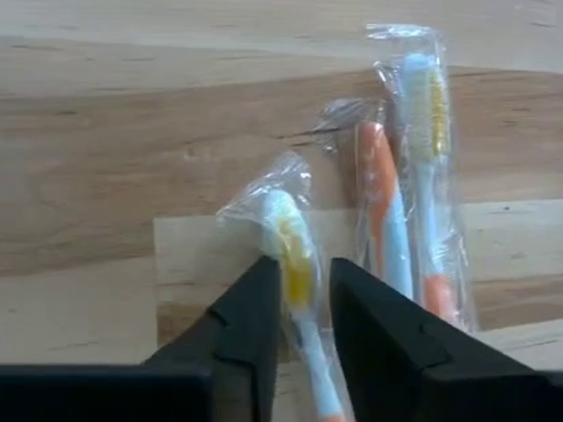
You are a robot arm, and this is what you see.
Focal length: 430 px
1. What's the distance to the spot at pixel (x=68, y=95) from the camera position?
10.1cm
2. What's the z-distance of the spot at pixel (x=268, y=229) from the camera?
11.9cm
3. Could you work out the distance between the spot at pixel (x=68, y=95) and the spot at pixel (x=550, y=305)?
17.2cm
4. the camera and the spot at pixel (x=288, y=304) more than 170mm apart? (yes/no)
no
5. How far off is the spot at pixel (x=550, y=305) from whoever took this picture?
16.1cm
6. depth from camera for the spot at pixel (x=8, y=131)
9.8cm
